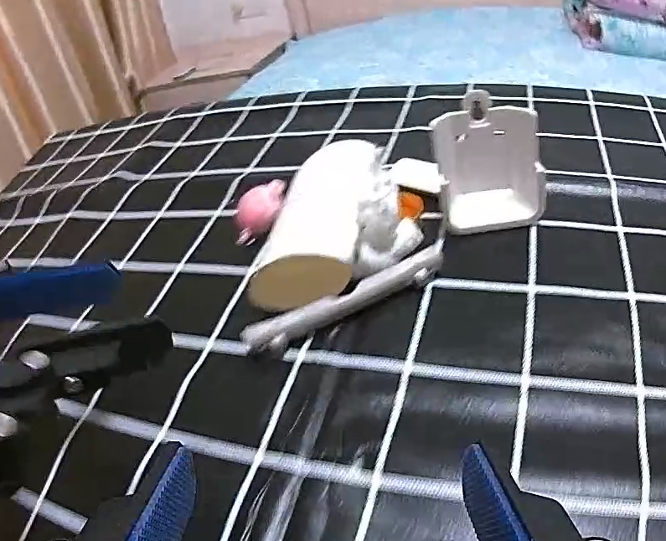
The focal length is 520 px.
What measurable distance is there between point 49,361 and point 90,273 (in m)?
0.063

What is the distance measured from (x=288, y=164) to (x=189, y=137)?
0.417ft

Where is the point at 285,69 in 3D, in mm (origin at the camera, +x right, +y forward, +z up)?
(-141, 1460, 605)

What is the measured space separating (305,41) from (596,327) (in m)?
1.739

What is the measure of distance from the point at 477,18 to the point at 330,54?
52.0cm

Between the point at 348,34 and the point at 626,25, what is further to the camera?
the point at 348,34

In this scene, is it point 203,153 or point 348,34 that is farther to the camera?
point 348,34

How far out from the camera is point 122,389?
0.228m

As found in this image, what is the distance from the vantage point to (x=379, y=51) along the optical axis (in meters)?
1.399

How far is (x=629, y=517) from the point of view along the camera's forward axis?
0.449 feet

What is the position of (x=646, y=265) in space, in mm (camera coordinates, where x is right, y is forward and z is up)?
(152, 218, 6)

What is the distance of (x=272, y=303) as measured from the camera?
23.9 centimetres

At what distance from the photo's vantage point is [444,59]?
4.108 ft

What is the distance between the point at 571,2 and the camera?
1.384m

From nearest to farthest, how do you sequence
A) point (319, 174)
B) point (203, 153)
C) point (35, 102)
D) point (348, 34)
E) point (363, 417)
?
point (363, 417), point (319, 174), point (203, 153), point (35, 102), point (348, 34)

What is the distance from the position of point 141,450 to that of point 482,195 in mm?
204

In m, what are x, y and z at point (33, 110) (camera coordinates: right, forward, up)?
(-0.942, 1.387, 0.531)

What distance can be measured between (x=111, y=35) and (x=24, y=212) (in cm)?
160.6

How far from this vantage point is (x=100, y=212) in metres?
0.368

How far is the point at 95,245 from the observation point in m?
0.333

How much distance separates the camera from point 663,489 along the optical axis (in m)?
0.140

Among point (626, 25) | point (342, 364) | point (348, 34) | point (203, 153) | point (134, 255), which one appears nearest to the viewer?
point (342, 364)

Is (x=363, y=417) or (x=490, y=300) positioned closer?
(x=363, y=417)
